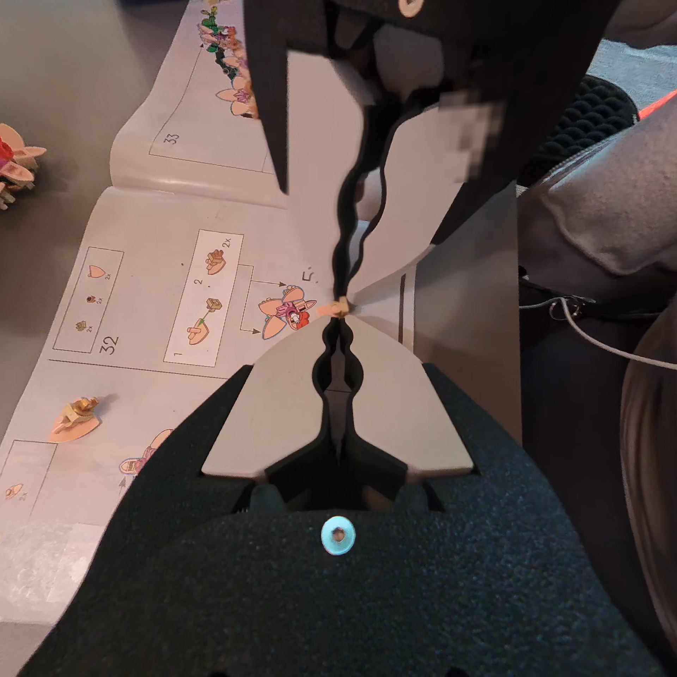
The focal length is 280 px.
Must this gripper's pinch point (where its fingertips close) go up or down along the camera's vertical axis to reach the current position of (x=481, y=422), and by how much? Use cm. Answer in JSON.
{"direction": "down", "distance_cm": 3.1}

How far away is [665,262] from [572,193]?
0.345 feet

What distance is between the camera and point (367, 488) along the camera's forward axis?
128mm

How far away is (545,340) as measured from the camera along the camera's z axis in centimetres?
24.7

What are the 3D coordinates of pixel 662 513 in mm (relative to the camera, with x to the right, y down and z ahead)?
(174, 94, 153)

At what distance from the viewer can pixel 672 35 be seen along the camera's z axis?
0.124 meters

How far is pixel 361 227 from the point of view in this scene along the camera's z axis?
16.6 centimetres

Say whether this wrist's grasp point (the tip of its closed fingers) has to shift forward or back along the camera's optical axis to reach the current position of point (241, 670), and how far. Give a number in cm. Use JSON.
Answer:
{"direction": "back", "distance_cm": 10.7}

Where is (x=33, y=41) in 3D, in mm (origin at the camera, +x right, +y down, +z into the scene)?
(-202, -196, 188)

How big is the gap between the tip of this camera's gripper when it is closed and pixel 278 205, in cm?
8.1

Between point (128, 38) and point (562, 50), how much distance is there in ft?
0.894

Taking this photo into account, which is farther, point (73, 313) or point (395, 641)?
point (73, 313)

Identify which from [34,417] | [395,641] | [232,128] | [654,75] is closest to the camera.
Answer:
[395,641]

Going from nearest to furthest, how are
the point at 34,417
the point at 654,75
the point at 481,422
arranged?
the point at 481,422 < the point at 34,417 < the point at 654,75

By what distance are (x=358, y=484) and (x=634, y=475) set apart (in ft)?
0.561

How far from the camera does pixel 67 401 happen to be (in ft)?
0.425

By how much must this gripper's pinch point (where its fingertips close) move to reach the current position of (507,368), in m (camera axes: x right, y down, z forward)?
(0.089, 0.025, 0.005)

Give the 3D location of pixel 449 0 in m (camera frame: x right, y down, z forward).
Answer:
(0.025, -0.077, 0.065)

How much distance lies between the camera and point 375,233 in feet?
0.360

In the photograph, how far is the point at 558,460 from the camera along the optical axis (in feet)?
0.637

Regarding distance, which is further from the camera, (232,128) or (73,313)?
(232,128)

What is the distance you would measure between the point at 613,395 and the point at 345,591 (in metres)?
0.238

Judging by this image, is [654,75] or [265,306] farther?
[654,75]

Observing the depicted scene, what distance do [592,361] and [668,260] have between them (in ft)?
0.391

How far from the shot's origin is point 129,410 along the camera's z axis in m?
0.130

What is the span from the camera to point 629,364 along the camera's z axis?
196 millimetres

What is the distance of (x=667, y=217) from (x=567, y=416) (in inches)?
5.90
